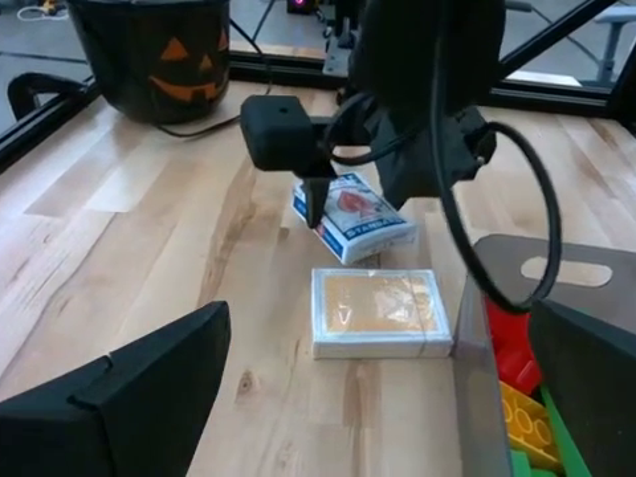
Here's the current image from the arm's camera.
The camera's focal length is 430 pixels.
Tell me which of the point at x=66, y=32 and the point at x=284, y=347 is more distant from the lens. point at x=66, y=32
Tell me which of the point at x=179, y=164 and the point at x=386, y=343 is more distant from the lens. point at x=179, y=164
Tell me which of the point at x=623, y=225 and the point at x=260, y=259 is more distant from the lens. point at x=623, y=225
Could you estimate how far the point at x=531, y=404 is from the camera? I need it in mm. Just the number. 227
